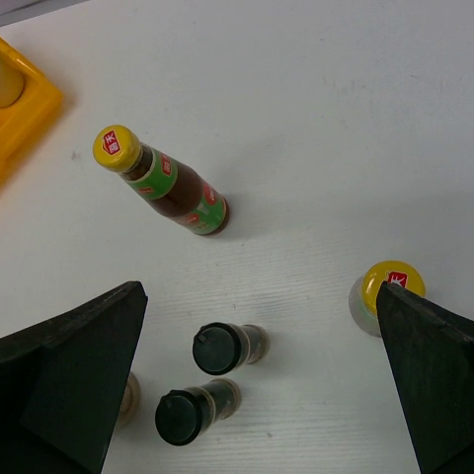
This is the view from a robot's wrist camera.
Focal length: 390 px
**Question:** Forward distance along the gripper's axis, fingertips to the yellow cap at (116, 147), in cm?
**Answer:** 14.2 cm

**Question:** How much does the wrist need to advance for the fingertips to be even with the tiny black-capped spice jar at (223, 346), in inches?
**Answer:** 2.1 in

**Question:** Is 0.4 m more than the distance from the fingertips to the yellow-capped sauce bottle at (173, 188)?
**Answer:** Yes

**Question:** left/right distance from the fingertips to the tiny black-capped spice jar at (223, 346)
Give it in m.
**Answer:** Left 0.028 m

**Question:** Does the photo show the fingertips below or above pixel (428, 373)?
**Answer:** Above

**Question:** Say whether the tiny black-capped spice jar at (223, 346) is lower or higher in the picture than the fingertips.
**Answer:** Lower

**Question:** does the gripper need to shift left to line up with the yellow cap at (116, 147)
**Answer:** Yes

